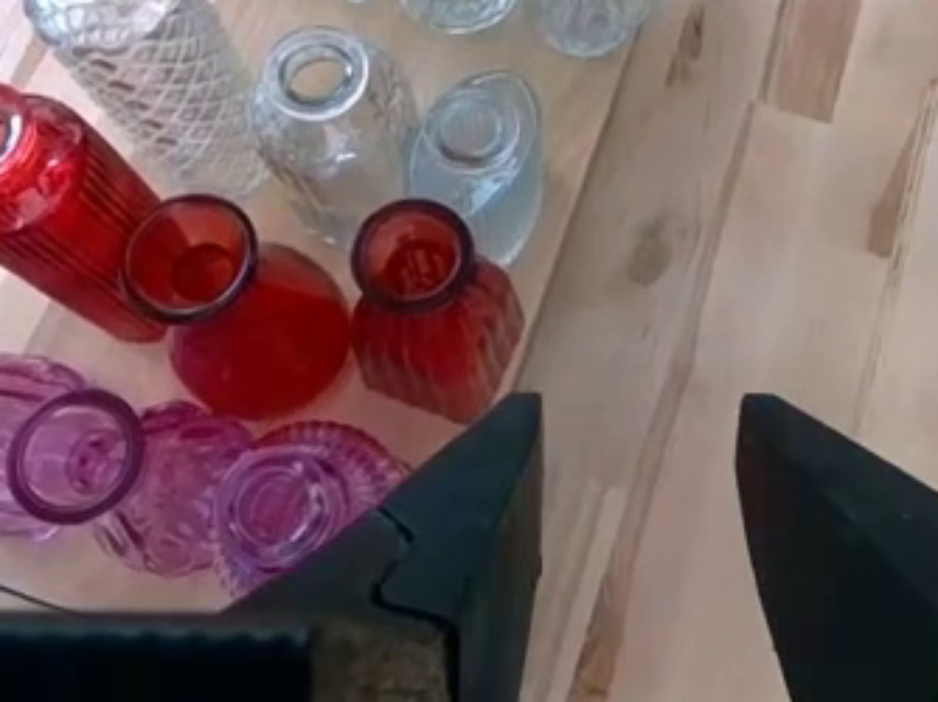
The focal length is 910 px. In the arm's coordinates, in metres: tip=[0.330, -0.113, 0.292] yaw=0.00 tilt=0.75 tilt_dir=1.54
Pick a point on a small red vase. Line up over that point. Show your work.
Small red vase: pixel (242, 296)
Spot straight below the gripper: (577, 599)
Offset right in the image ≈ -0.108 m
Offset up in the image ≈ 0.079 m
Image right, in the arm's axes = (cos(yaw), sin(yaw)) = (cos(0.00), sin(0.00)) = (1.000, 0.000)
Image up, in the arm's axes = (-sin(yaw), cos(yaw)) = (0.000, 1.000)
Move = offset right * image right + offset up * image up = -0.108 * (1.000, 0.000) + 0.079 * (0.000, 1.000) = (-0.108, 0.079) m
New position = tip + move = (0.330, -0.113) + (-0.108, 0.079) = (0.222, -0.034) m
Length of the move = sqrt((-0.108)^2 + 0.079^2) = 0.134 m
Lined up to begin with (within 0.02 m)? 0.134 >= 0.02, so no
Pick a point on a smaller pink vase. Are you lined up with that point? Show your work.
Smaller pink vase: pixel (318, 470)
Spot straight below the gripper: (577, 599)
Offset right in the image ≈ -0.076 m
Offset up in the image ≈ 0.023 m
Image right, in the arm's axes = (cos(yaw), sin(yaw)) = (cos(0.00), sin(0.00)) = (1.000, 0.000)
Image up, in the arm's axes = (-sin(yaw), cos(yaw)) = (0.000, 1.000)
Move = offset right * image right + offset up * image up = -0.076 * (1.000, 0.000) + 0.023 * (0.000, 1.000) = (-0.076, 0.023) m
New position = tip + move = (0.330, -0.113) + (-0.076, 0.023) = (0.254, -0.090) m
Length of the move = sqrt((-0.076)^2 + 0.023^2) = 0.079 m
Lined up (within 0.02 m)? 0.079 >= 0.02, so no
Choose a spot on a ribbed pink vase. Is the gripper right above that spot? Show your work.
Ribbed pink vase: pixel (119, 467)
Spot straight below the gripper: (577, 599)
Offset right in the image ≈ -0.131 m
Offset up in the image ≈ 0.023 m
Image right, in the arm's axes = (cos(yaw), sin(yaw)) = (cos(0.00), sin(0.00)) = (1.000, 0.000)
Image up, in the arm's axes = (-sin(yaw), cos(yaw)) = (0.000, 1.000)
Move = offset right * image right + offset up * image up = -0.131 * (1.000, 0.000) + 0.023 * (0.000, 1.000) = (-0.131, 0.023) m
New position = tip + move = (0.330, -0.113) + (-0.131, 0.023) = (0.199, -0.090) m
Length of the move = sqrt((-0.131)^2 + 0.023^2) = 0.133 m
Lined up (within 0.02 m)? 0.133 >= 0.02, so no
